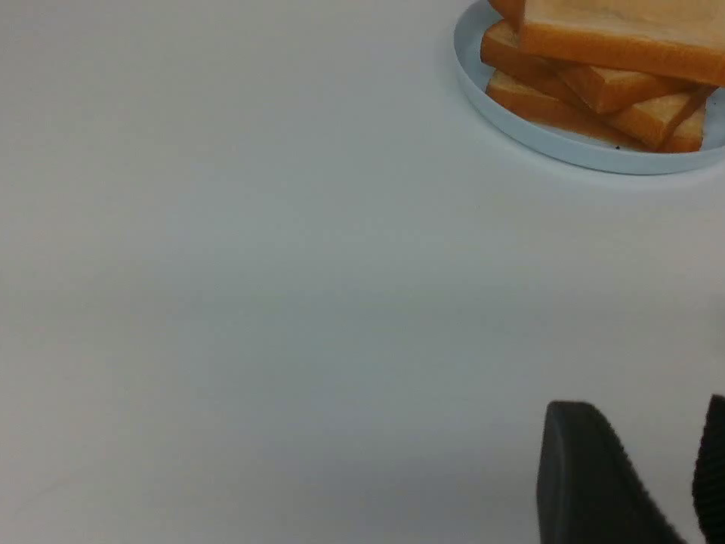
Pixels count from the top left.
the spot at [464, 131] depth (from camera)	379 mm
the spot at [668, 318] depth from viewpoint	293 mm
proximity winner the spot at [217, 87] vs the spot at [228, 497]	the spot at [228, 497]
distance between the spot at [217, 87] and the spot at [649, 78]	233 mm
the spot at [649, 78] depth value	341 mm
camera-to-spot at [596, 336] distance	284 mm
